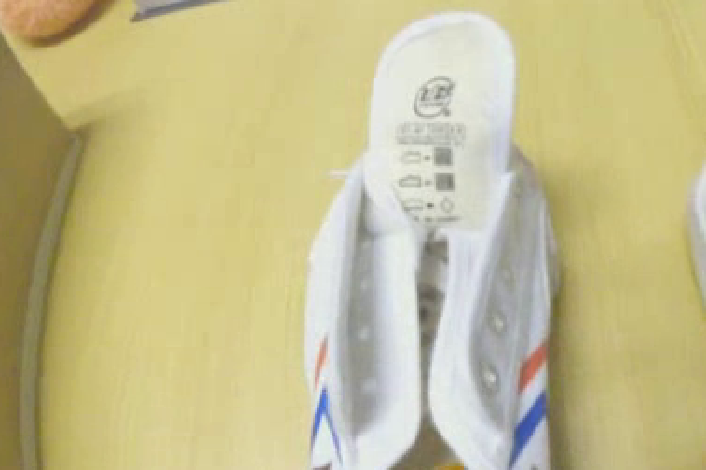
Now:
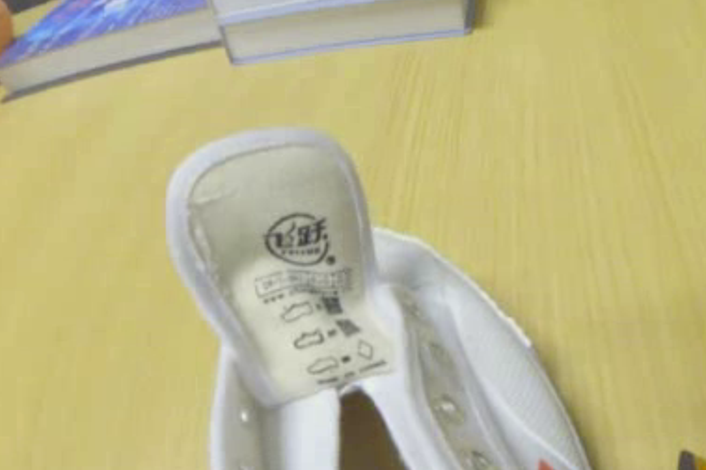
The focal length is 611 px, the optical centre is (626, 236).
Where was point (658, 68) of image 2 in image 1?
out of view
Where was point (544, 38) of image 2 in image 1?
out of view
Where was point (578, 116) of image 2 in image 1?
out of view
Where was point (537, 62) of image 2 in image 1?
out of view
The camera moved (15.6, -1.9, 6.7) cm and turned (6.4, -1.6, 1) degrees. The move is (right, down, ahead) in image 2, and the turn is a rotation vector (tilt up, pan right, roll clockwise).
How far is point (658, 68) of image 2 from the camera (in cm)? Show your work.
Same point in image 1: out of view, so can't triangulate
Estimated depth ≈ 32.9 cm
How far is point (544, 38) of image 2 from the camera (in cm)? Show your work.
Same point in image 1: out of view, so can't triangulate
Estimated depth ≈ 34.7 cm
